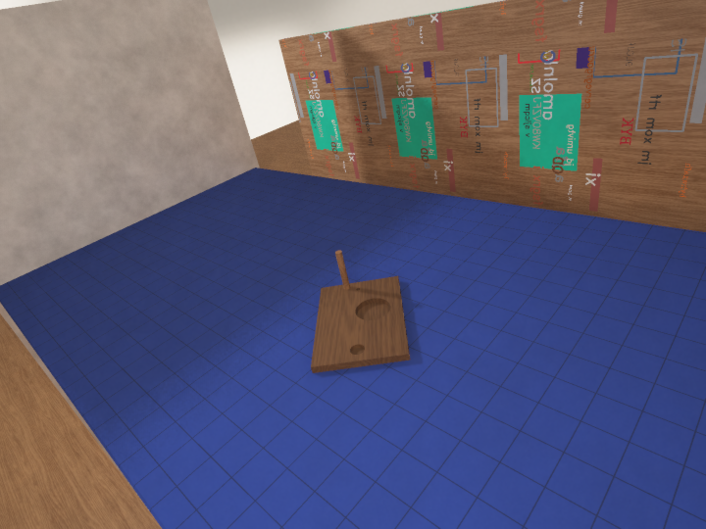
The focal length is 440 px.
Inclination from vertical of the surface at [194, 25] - 0 deg
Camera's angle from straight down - 60 deg
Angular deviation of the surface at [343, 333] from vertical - 90 deg
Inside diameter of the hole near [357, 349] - 1.5 cm
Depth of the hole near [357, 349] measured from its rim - 0.5 cm
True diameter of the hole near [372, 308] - 4.0 cm
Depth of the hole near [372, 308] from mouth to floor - 0.7 cm
